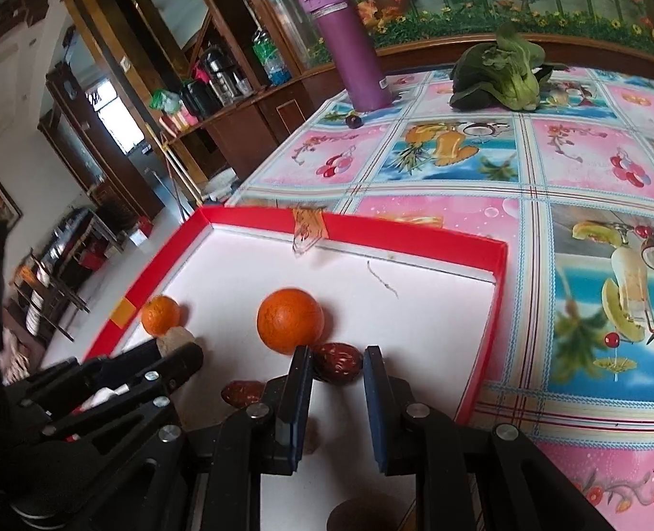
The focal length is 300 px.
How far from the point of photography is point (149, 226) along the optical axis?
285.0cm

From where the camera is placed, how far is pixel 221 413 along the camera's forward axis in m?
0.139

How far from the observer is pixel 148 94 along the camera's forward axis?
1.415m

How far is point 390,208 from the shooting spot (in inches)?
8.38

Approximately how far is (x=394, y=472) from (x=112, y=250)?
13.358ft

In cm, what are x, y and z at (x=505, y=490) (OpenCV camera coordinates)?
(4.0, 5.1, 4.3)

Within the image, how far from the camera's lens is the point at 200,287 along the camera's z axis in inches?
8.75

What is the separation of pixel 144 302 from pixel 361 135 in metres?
0.294

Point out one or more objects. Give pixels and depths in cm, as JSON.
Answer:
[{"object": "red date", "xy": [338, 361], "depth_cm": 12.3}]

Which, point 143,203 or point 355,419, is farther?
point 143,203

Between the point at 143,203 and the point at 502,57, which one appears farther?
the point at 143,203

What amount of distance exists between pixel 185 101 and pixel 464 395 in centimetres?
171.9

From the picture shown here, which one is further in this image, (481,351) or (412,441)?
(481,351)

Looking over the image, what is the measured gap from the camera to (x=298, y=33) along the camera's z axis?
105.3cm

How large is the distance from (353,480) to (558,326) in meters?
0.116

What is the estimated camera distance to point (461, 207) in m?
0.184

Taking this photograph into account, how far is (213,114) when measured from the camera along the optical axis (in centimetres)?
135.0

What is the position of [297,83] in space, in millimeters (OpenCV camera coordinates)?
(-145, -849, 1188)
